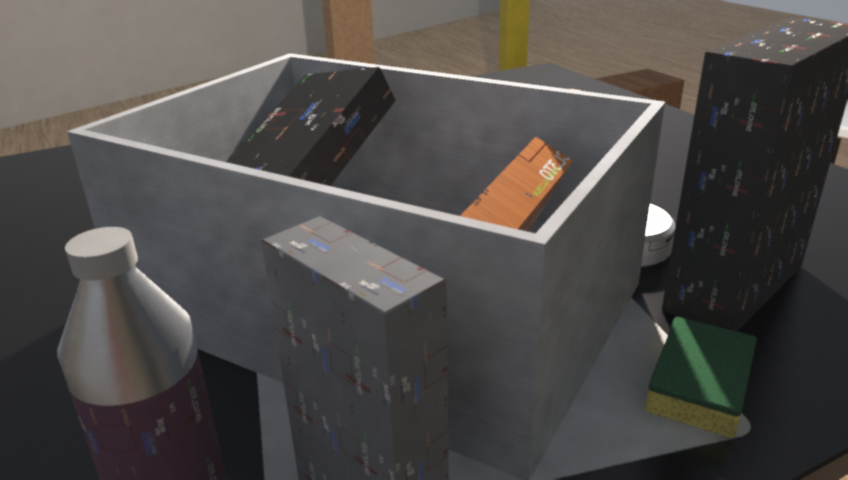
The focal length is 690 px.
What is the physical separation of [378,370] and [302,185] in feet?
0.516

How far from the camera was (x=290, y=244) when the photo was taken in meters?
0.339

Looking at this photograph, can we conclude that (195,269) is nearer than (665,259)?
Yes

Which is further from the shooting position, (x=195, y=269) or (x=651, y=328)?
(x=651, y=328)

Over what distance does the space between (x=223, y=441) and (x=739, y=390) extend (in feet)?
1.147

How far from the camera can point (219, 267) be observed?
0.498 meters

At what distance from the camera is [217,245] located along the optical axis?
0.488m

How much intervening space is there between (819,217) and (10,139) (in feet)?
10.775

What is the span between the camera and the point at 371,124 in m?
0.595

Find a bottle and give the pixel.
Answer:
(134, 369)

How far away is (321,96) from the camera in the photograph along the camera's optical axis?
0.600 m

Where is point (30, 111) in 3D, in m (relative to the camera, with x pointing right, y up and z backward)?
(-1.862, 0.608, -3.273)

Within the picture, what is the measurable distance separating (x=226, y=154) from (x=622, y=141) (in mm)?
373

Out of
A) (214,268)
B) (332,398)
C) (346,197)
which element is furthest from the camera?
(214,268)

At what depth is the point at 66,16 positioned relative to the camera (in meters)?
3.251

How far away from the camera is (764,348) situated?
0.544 meters

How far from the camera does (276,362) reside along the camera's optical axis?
51.3cm

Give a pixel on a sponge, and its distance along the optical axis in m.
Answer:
(702, 376), 0.476 m

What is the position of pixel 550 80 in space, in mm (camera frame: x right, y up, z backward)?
(222, 279, -1212)
